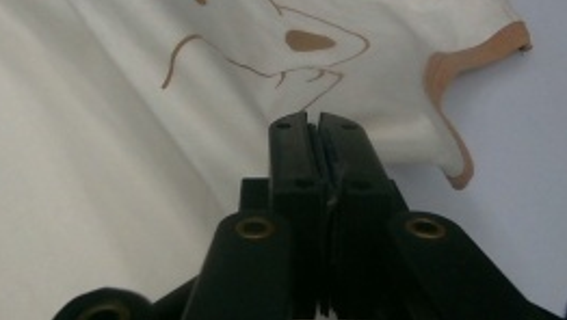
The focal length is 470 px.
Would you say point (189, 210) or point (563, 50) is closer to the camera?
point (189, 210)

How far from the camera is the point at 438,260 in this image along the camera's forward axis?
0.066m

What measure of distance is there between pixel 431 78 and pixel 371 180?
15.3cm

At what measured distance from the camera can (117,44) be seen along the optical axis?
0.431 feet

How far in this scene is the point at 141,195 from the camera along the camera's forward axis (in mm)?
181

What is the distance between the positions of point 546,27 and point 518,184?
3.83 inches

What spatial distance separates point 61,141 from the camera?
18.6 cm

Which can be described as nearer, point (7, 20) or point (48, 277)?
point (48, 277)

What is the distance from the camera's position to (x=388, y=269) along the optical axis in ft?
0.238

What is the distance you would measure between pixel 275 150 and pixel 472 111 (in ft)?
0.504

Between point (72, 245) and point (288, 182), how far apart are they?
4.78 inches

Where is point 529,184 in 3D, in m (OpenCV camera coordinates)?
(0.104, 0.010, 0.204)

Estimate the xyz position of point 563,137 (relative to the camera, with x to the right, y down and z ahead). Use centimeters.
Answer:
(12.6, -1.1, 21.6)

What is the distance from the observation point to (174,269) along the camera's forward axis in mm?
171

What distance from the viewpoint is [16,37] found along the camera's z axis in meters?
0.203

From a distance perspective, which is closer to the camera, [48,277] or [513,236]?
[48,277]

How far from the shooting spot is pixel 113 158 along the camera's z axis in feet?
0.608
